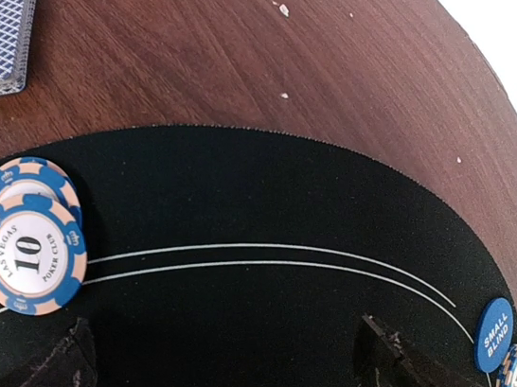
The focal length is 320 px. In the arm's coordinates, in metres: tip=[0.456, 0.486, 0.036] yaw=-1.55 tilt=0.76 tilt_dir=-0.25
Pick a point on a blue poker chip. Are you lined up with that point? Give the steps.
Blue poker chip: at (30, 249)
Spot straight below the gripper: (217, 336)
Offset right in the image ≈ -0.063 m
Offset up in the image ≈ 0.028 m
Image right, in the arm's axes = (cos(yaw), sin(yaw)) = (cos(-1.55), sin(-1.55)) = (0.021, -1.000)
Image up, in the arm's axes = (-sin(yaw), cos(yaw)) = (1.000, 0.021)
Move = offset right × image right + offset up × image up = -0.063 × (0.021, -1.000) + 0.028 × (1.000, 0.021) = (0.027, 0.064) m
Goal = tip + move = (0.456, 0.486) + (0.027, 0.064) = (0.483, 0.550) m
Length of the move = √(0.027² + 0.064²) = 0.069 m
Lined up (within 0.02 m)? 0.069 ≥ 0.02, so no
